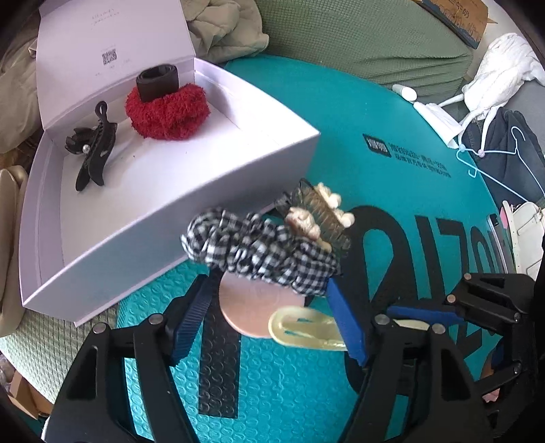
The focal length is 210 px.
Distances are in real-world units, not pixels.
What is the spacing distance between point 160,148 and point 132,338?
0.180 m

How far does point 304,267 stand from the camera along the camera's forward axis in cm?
10.6

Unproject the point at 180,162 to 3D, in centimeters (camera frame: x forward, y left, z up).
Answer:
(17.7, 8.2, 5.3)

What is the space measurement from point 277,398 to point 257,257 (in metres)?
0.096

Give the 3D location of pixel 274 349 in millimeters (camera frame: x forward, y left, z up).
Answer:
(115, -3, -83)

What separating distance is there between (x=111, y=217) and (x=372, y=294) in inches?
8.81

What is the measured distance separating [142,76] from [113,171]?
0.334 ft

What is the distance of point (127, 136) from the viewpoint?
0.189 meters

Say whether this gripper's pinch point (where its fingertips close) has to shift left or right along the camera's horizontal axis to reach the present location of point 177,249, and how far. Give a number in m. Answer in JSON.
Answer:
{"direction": "left", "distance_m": 0.057}

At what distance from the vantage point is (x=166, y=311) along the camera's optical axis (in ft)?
0.256

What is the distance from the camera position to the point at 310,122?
244mm

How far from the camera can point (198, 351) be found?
10.7cm

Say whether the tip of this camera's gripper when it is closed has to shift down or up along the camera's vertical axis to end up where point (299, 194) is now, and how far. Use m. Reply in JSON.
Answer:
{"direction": "up", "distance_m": 0.050}

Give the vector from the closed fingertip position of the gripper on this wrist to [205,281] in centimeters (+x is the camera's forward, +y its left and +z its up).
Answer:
(-2.3, 3.5, 0.1)

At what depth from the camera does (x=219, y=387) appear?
96mm

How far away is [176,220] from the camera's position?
10.2cm

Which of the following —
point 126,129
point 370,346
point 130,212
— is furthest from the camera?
point 126,129

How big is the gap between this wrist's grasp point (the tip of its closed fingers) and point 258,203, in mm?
49

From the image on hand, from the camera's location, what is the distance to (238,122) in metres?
0.203

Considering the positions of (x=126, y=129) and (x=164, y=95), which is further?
(x=126, y=129)

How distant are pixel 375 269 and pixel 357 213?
2.11 inches

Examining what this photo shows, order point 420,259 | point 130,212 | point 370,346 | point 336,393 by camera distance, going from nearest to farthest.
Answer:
point 370,346 < point 336,393 < point 130,212 < point 420,259

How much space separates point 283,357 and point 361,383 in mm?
65

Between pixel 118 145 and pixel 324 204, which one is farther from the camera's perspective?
pixel 118 145

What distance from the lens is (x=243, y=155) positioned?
0.623ft

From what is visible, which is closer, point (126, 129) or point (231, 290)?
point (231, 290)

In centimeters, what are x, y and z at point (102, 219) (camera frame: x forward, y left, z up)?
(13.8, 14.4, 0.0)
